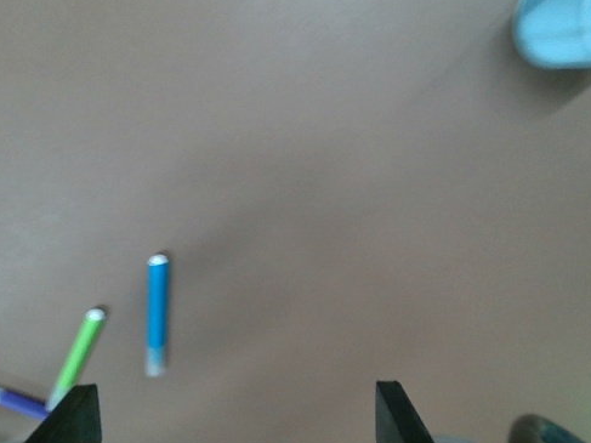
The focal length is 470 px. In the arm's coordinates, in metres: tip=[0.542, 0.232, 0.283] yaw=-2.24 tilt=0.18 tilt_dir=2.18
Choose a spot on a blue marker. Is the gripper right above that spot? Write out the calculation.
Blue marker: at (158, 308)
Going straight down, the gripper lands at: (269, 196)
Offset right in the image ≈ -0.110 m
Offset up in the image ≈ -0.110 m
Image right, in the arm's axes = (cos(yaw), sin(yaw)) = (cos(-2.24), sin(-2.24)) = (-0.620, -0.784)
Image up, in the arm's axes = (-sin(yaw), cos(yaw)) = (0.784, -0.620)
Move = offset right × image right + offset up × image up = -0.110 × (-0.620, -0.784) + (-0.110) × (0.784, -0.620) = (-0.018, 0.154) m
Target = tip + move = (0.542, 0.232) + (-0.018, 0.154) = (0.524, 0.386) m
Length of the move = √((-0.018)² + 0.154²) = 0.155 m
Lined up (within 0.02 m)? 0.155 ≥ 0.02, so no
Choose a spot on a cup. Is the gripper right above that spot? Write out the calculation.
Cup: at (587, 5)
Going straight down, the gripper lands at: (269, 196)
Offset right in the image ≈ 0.213 m
Offset up in the image ≈ 0.150 m
Image right, in the arm's axes = (cos(yaw), sin(yaw)) = (cos(-2.24), sin(-2.24)) = (-0.620, -0.784)
Image up, in the arm's axes = (-sin(yaw), cos(yaw)) = (0.784, -0.620)
Move = offset right × image right + offset up × image up = 0.213 × (-0.620, -0.784) + 0.150 × (0.784, -0.620) = (-0.014, -0.260) m
Target = tip + move = (0.542, 0.232) + (-0.014, -0.260) = (0.528, -0.028) m
Length of the move = √((-0.014)² + (-0.260)²) = 0.260 m
Lined up (within 0.02 m)? 0.260 ≥ 0.02, so no
